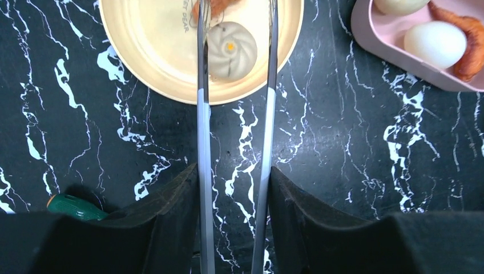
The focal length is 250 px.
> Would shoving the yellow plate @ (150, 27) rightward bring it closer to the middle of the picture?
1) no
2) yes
2) yes
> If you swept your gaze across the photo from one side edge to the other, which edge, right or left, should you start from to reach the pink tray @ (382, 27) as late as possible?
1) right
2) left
2) left
